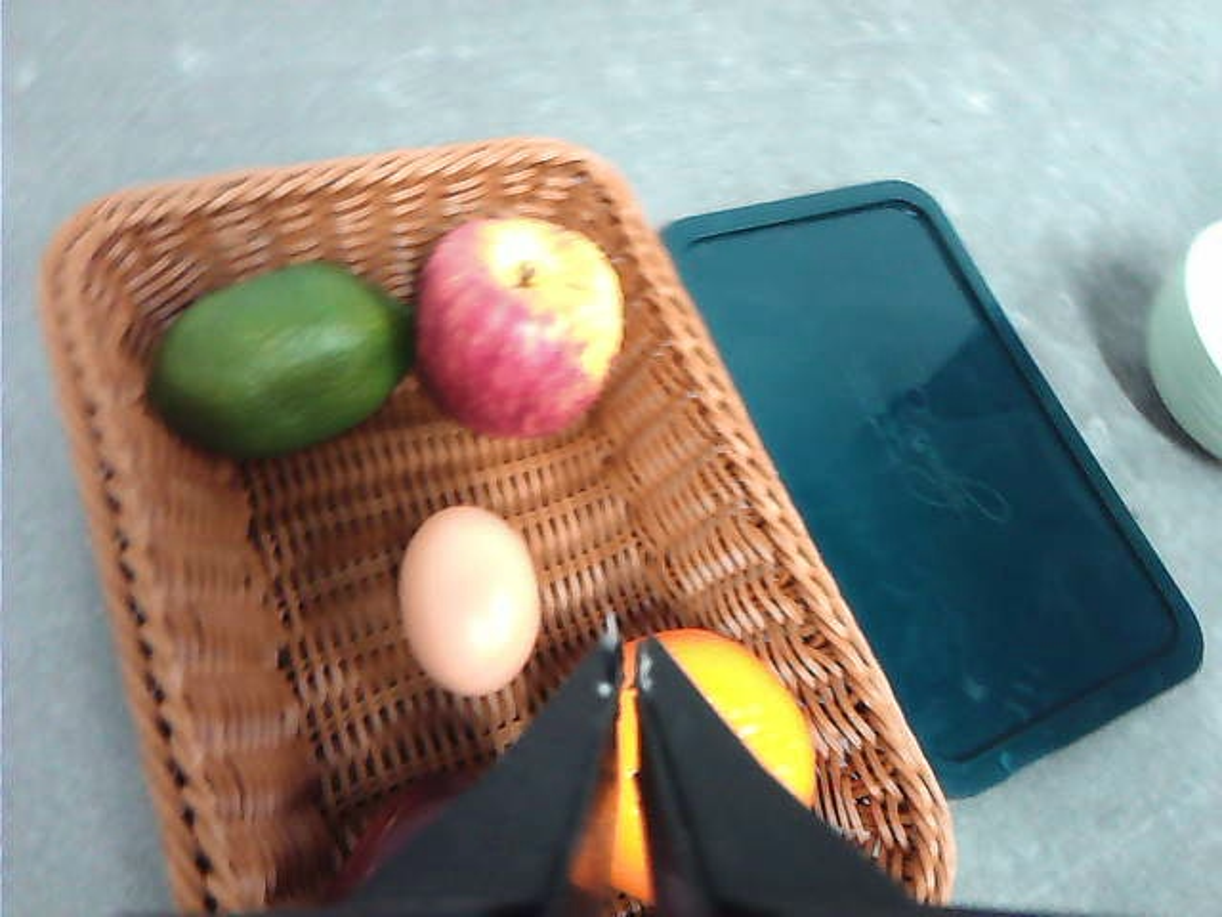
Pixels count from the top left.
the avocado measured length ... 84 millimetres
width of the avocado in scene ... 55 millimetres
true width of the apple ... 68 millimetres
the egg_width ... 42 millimetres
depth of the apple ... 276 millimetres
